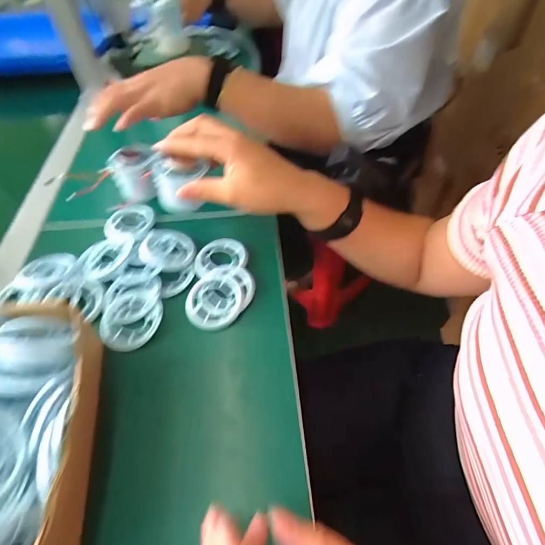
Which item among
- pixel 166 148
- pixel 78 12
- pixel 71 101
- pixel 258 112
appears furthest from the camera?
pixel 71 101

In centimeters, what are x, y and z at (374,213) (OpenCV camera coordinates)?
(11.4, -6.6, 37.4)

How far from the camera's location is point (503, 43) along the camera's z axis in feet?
2.685

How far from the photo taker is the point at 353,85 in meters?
0.426

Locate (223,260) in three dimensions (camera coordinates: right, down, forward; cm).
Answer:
(-5.6, -1.4, 38.6)

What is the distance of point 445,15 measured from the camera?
42.4 centimetres

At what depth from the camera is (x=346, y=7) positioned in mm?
446

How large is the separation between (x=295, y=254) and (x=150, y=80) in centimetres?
67.0

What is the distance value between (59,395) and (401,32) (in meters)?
0.527

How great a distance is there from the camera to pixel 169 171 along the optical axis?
334mm

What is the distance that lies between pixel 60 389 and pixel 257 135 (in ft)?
1.204

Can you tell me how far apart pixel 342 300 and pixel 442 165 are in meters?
0.539

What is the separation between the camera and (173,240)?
39.4cm

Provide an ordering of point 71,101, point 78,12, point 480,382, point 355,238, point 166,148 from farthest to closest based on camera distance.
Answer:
point 71,101 > point 78,12 > point 355,238 > point 166,148 > point 480,382

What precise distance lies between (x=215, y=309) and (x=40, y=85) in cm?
66.1

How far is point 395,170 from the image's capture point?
72.8cm

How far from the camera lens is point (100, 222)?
436 mm

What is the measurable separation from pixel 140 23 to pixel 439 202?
1.046 metres

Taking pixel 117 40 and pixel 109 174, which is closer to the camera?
pixel 109 174

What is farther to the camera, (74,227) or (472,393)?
(74,227)

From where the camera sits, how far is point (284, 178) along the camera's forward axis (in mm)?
320

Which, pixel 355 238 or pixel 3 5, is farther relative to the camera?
pixel 3 5

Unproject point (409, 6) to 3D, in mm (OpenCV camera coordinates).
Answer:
(169, -327, 409)
